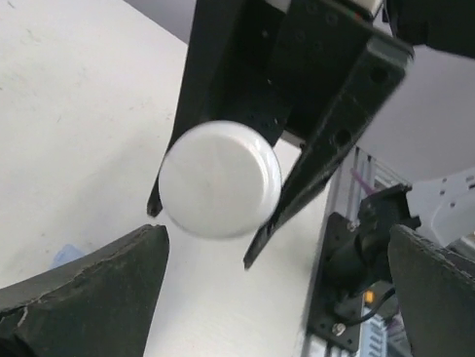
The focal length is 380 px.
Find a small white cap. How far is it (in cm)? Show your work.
Position in the image: (220, 178)
Edges: (159, 179), (281, 179)
Span in pixels = 281 - 159 = 122 px
Real span ≈ 4.5 cm
Distance = focal length · real span / span in pixels = 380 · 4.5 / 122 = 14.0 cm
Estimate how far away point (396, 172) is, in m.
0.760
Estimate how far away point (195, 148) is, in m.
0.134
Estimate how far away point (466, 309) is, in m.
0.086
